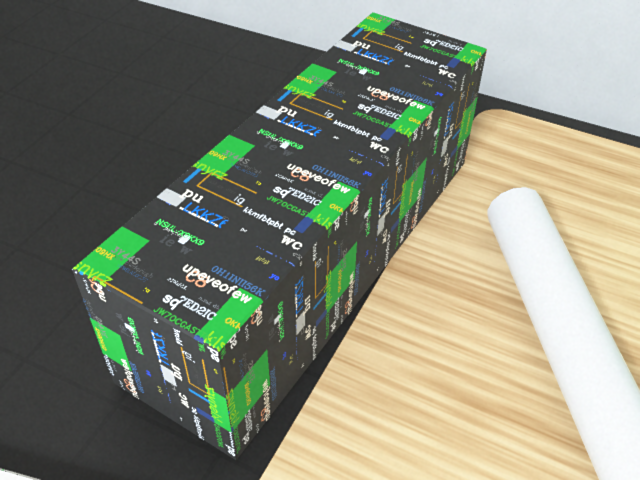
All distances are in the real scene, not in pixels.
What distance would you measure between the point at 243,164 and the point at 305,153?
2.3cm

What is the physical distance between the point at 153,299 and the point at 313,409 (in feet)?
0.274

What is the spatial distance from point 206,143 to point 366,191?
0.477ft

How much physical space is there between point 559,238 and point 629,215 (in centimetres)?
6.5

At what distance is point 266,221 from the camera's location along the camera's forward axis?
9.50 inches

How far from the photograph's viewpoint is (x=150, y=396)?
0.262 metres

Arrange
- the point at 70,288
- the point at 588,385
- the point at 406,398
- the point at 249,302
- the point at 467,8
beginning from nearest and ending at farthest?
the point at 249,302
the point at 588,385
the point at 406,398
the point at 70,288
the point at 467,8

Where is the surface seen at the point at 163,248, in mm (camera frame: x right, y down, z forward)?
(-51, 3, 233)

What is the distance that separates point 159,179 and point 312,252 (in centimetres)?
14.7

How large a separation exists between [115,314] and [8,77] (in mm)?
250

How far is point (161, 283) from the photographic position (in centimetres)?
22.2

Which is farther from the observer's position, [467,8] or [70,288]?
[467,8]

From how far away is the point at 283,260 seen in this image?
229mm

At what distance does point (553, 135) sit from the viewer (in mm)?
384

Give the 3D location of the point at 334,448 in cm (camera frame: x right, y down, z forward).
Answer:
(0.5, 7.5, 25.8)

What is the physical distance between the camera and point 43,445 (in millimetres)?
258

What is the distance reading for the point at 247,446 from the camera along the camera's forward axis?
0.259 metres

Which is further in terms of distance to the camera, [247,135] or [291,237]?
[247,135]

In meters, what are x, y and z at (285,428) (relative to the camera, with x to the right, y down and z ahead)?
(-0.013, 0.069, 0.264)

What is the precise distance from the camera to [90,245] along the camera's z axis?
0.326 metres

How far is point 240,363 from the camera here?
223 millimetres

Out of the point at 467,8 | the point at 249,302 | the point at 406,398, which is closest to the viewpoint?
the point at 249,302

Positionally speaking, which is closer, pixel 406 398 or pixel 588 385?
pixel 588 385
